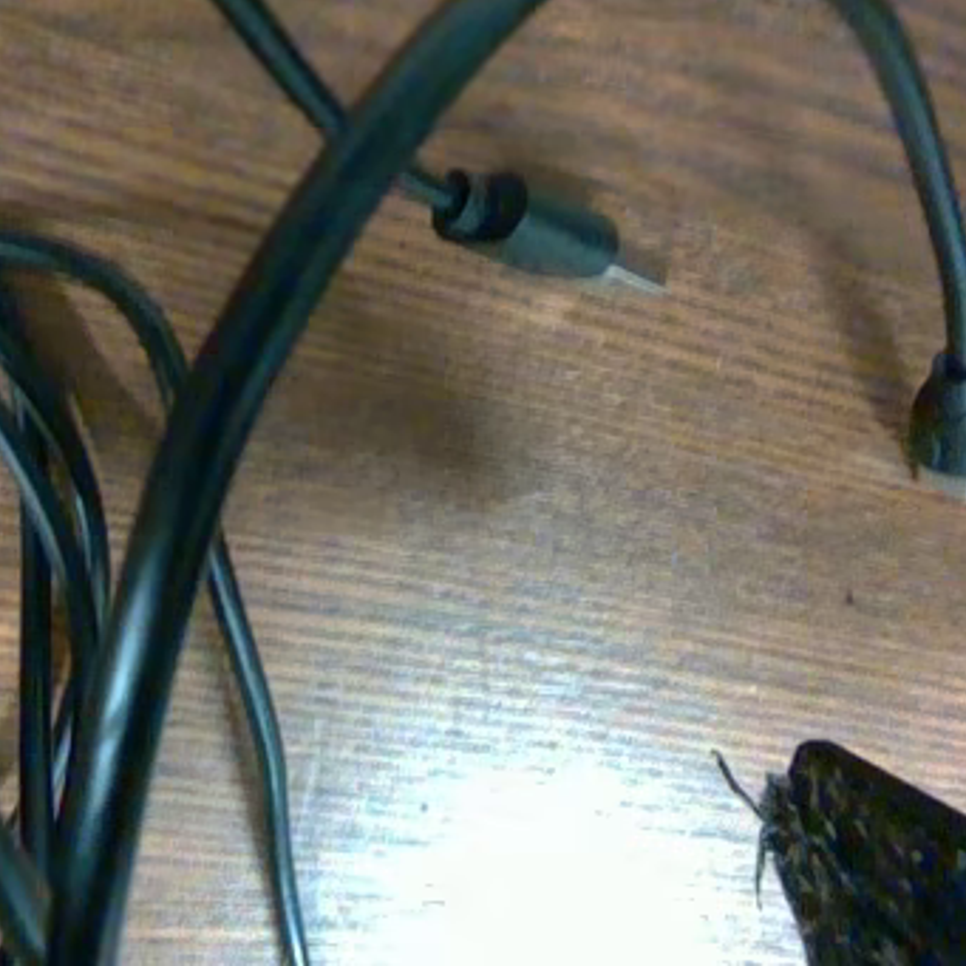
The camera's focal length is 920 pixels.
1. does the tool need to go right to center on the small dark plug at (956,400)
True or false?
True.
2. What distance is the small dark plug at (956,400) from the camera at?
Approx. 131 mm.
